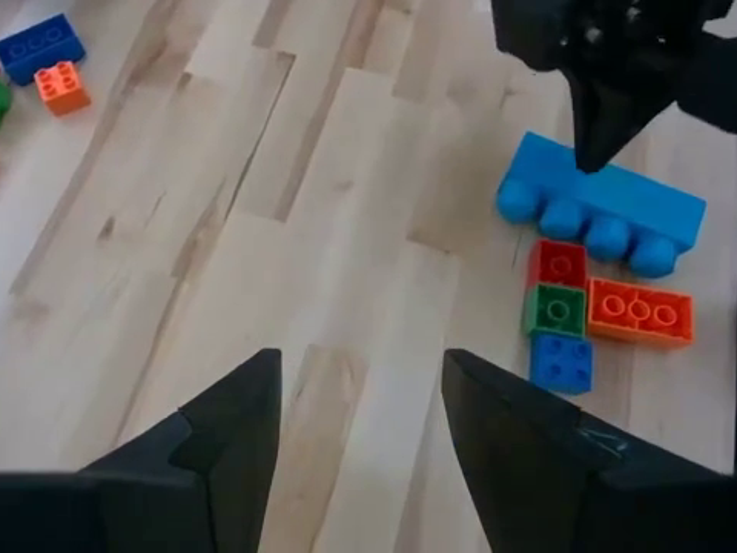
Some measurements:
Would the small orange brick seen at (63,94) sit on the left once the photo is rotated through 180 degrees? no
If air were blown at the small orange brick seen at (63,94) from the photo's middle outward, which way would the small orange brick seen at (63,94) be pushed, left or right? left
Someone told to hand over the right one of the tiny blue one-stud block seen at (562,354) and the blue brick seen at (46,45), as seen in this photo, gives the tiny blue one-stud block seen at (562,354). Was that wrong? no
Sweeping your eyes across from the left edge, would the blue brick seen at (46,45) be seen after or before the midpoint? before
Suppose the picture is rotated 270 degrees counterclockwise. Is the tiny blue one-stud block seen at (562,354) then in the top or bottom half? bottom
